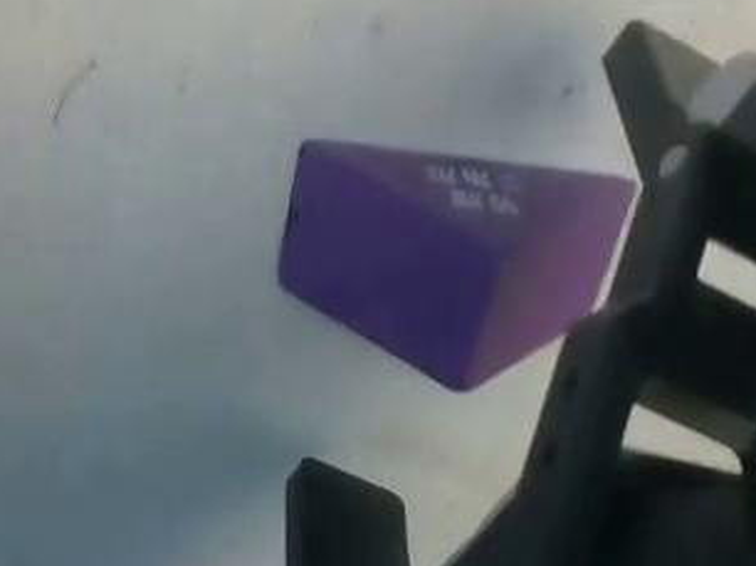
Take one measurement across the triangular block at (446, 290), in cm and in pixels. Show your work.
Actual size ≈ 3.6 cm
Edges: (434, 378), (465, 160)
Apparent size = √((465 - 434)² + (378 - 160)²) = 220 px
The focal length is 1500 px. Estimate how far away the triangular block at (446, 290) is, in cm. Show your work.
Distance = focal length × actual size / apparent size = 1500 × 3.6 / 220 = 24.5 cm
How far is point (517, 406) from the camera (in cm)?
28.7
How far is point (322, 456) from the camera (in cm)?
29.2
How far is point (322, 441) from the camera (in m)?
0.290
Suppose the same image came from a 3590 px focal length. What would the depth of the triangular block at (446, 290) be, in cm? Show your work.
Distance = focal length × actual size / apparent size = 3590 × 3.6 / 220 = 58.7 cm
